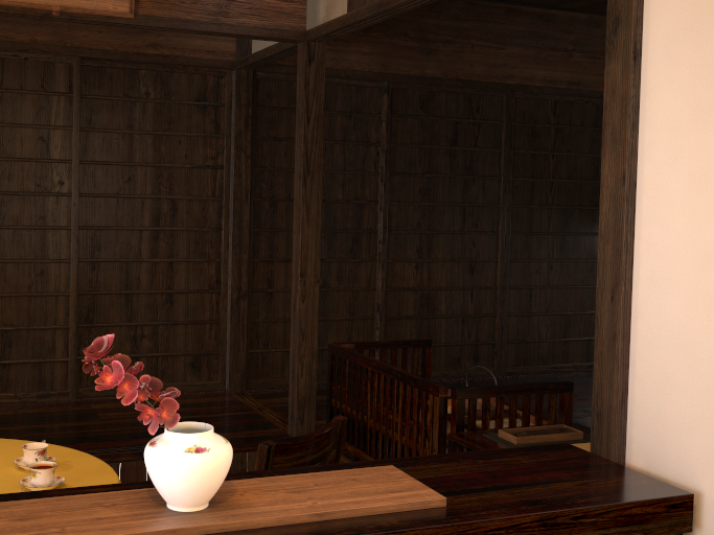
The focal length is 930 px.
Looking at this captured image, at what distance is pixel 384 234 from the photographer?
613 centimetres

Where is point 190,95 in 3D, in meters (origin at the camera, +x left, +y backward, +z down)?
(1.01, -5.58, -1.05)

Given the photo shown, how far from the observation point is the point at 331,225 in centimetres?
604

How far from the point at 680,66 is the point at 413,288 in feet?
13.1

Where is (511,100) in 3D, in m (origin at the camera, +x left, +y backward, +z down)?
(-1.07, -6.47, -1.16)

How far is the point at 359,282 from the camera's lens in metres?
6.16

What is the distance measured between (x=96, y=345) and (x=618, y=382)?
141cm

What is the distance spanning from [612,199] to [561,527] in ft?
2.96

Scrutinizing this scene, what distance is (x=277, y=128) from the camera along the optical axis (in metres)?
5.83

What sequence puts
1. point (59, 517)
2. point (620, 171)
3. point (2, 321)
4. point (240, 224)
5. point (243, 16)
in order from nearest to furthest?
point (59, 517) → point (620, 171) → point (243, 16) → point (2, 321) → point (240, 224)

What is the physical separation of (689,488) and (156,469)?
1.32 m

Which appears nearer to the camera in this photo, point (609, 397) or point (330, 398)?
point (609, 397)

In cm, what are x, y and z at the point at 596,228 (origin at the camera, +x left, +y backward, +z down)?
(-175, -688, -29)

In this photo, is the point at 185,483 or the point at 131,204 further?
the point at 131,204

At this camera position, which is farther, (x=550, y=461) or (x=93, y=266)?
(x=93, y=266)

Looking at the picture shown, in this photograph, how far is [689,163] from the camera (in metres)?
2.34

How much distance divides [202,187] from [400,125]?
1411 mm

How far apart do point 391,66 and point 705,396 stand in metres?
4.14

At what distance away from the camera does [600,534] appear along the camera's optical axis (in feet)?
7.15

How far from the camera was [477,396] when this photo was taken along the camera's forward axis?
3.64m

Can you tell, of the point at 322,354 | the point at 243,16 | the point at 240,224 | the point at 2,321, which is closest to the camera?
the point at 243,16

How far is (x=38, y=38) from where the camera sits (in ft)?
16.8

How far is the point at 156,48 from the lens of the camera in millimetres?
5404
